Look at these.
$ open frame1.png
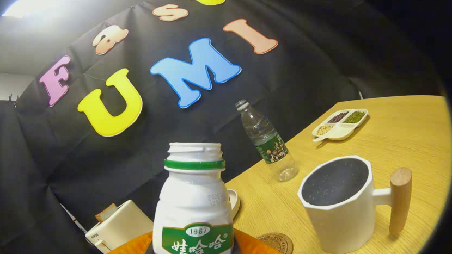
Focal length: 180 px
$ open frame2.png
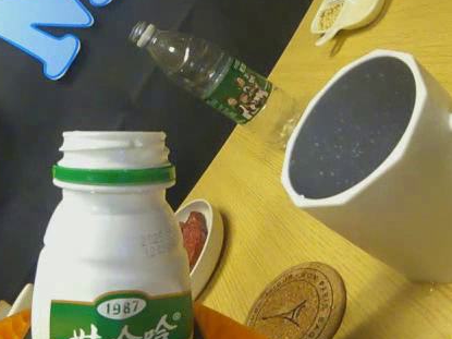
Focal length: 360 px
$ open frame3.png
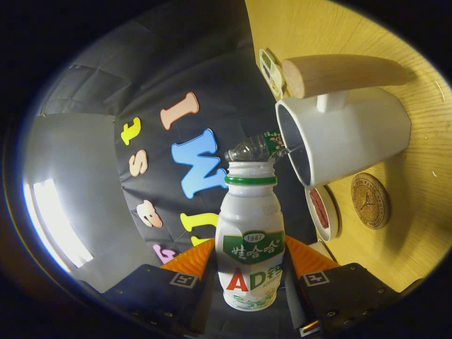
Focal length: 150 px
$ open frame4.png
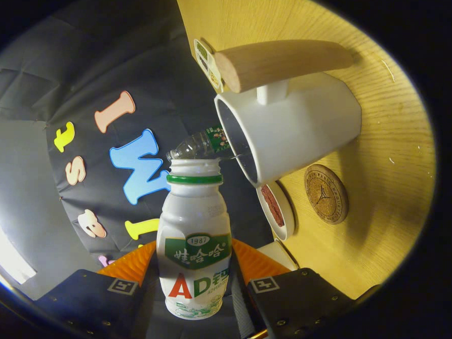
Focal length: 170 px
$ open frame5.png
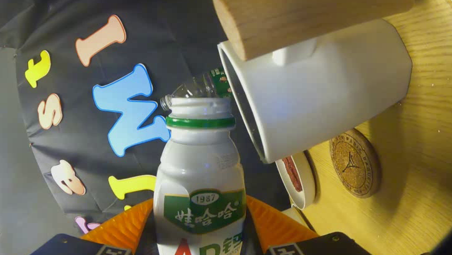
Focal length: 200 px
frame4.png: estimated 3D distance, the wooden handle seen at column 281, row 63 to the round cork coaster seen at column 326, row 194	20.8 centimeters.
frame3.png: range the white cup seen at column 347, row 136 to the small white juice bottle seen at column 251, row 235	9.7 centimeters.
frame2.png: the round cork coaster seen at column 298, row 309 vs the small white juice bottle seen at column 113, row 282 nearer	The small white juice bottle.
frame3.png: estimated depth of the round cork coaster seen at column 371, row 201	14.1 centimeters.
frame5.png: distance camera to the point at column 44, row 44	67.1 centimeters.
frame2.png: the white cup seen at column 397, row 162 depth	10.5 centimeters.
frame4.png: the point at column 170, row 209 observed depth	10.1 centimeters.
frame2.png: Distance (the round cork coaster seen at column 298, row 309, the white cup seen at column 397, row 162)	17.2 centimeters.
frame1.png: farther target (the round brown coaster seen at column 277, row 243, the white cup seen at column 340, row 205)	The round brown coaster.
